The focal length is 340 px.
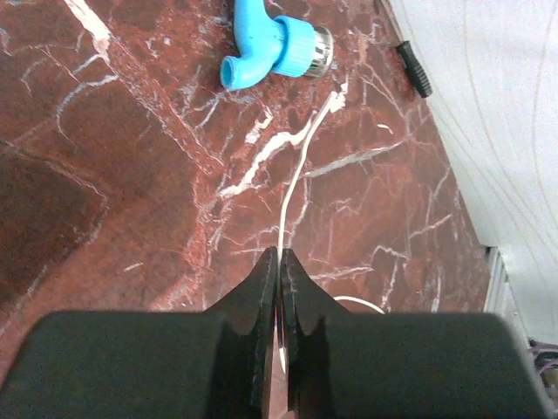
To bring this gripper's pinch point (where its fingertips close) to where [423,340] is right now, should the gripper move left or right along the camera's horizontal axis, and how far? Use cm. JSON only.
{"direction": "right", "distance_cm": 2.0}

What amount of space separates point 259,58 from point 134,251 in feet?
0.458

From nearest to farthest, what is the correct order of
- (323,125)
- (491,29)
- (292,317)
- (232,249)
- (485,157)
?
(292,317) → (232,249) → (323,125) → (491,29) → (485,157)

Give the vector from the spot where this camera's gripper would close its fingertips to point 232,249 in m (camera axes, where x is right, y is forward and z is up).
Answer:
(-0.023, 0.062, -0.006)

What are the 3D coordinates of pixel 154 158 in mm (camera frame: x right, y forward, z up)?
(-67, 183, 28)

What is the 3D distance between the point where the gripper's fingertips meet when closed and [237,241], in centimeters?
6.9

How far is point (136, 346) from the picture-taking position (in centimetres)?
3.2

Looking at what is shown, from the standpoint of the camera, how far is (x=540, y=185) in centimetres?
51.4

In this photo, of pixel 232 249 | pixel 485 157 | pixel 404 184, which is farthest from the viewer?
pixel 485 157

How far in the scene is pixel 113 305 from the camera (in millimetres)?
161

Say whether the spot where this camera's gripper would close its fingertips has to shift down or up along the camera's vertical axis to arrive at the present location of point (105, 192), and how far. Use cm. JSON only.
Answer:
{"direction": "up", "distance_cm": 2.7}

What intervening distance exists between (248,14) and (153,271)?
0.168 metres

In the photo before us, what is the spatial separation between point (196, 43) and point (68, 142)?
102mm

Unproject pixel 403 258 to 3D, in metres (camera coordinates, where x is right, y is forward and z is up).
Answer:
(0.132, 0.366, -0.052)

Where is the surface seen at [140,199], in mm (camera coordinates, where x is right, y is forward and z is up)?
(-72, 176, 6)

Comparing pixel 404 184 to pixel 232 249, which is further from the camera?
pixel 404 184

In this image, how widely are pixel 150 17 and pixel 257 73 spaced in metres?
0.068

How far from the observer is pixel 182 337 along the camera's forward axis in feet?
0.107

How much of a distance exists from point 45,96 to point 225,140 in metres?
0.097

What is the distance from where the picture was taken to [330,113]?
0.984ft

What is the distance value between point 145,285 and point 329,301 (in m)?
0.119

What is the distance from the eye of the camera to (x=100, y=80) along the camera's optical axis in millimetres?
168

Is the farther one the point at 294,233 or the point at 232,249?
the point at 294,233

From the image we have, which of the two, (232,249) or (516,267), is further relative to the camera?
(516,267)

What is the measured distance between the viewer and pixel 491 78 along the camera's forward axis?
46.3 cm

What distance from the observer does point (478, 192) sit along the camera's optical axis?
0.576 metres

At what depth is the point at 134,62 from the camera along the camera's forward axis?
0.181 m
